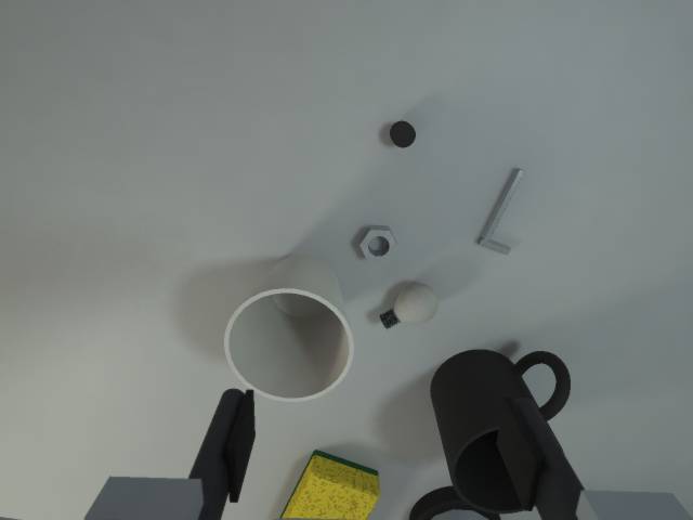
Estimate how far from the lens the sponge at [334, 490] is. (in centimeters) No need to be exact. Don't use digits.
forty-three centimetres

What's the camera's distance to the hex key at [498, 215], in centimeters? No need to be exact. Don't use digits.
thirty-seven centimetres

At what distance from the camera does the mug at [476, 413] appear, in centimeters? No need to be exact. Don't use digits.
thirty-five centimetres

What distance separates the bulb at [412, 306] from the camera, in centimeters? No need to be exact. Don't use digits.
thirty-seven centimetres

In the actual world, the bulb at [412, 306] is how far from the nut at [378, 254], in centimeters? No need to be exact. Don't use digits.
five centimetres

Depth to the nut at [378, 254], please. (in centimeters) No need to be exact. Don't use digits.
thirty-eight centimetres

How far off is the cap at [402, 134] from whoever took this picture, in centimeters? No need to be exact. Don't use digits.
thirty-four centimetres

